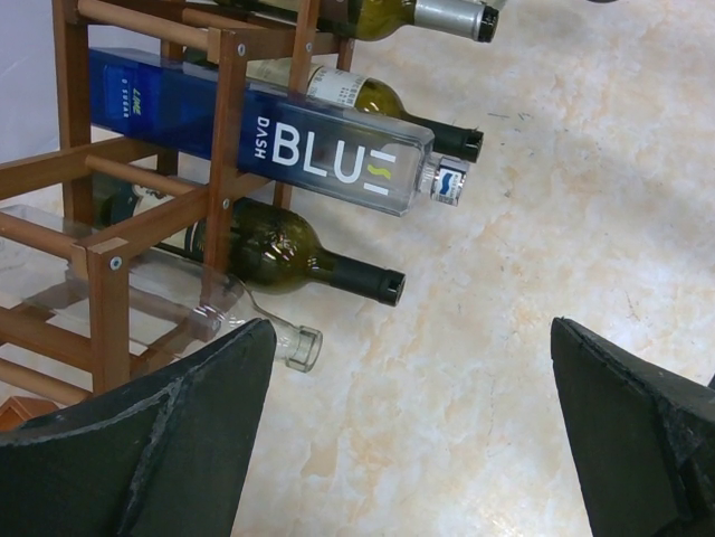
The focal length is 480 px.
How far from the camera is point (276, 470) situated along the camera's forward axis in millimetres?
439

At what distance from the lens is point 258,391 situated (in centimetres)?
13.8

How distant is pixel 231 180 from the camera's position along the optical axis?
35.8cm

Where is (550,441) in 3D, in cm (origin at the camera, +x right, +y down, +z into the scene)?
(17.5, 15.7, 42.0)

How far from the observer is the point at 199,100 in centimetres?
37.8

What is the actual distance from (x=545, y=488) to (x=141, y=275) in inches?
14.63

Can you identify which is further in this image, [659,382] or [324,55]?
[324,55]

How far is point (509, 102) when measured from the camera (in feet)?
1.80

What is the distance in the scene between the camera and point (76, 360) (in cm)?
32.6

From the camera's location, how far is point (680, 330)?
1.439 ft

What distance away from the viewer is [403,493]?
1.376ft

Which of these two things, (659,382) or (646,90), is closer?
(659,382)

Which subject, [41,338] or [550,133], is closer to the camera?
[41,338]

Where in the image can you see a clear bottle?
(292,341)

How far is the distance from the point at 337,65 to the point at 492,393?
0.36 metres

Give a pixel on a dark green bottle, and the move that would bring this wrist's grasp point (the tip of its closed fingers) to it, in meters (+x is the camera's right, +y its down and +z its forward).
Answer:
(286, 252), offset (-0.073, -0.033, 0.255)

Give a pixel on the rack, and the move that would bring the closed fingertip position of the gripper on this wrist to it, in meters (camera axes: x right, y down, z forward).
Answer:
(107, 280), offset (-0.148, -0.013, 0.121)

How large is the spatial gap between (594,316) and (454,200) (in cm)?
21.4

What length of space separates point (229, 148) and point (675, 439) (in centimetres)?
31.9

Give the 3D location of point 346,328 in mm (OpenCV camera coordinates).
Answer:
(-9, 58, 477)
